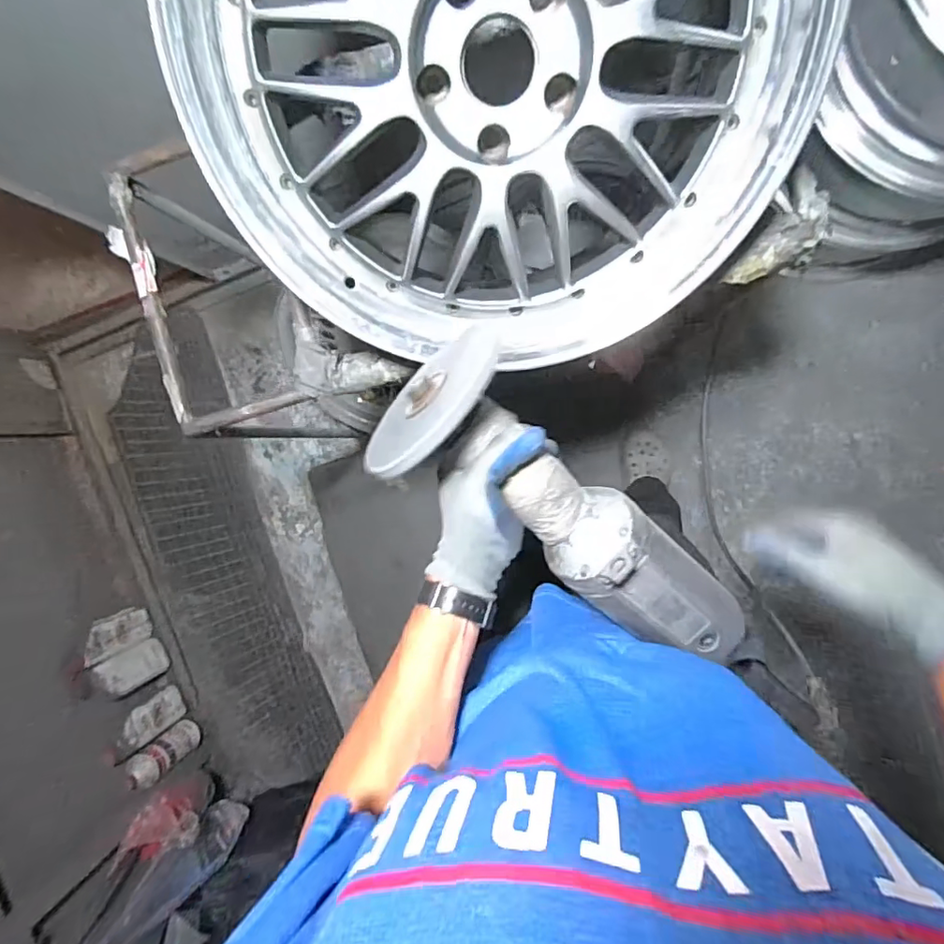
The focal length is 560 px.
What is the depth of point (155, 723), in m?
1.390
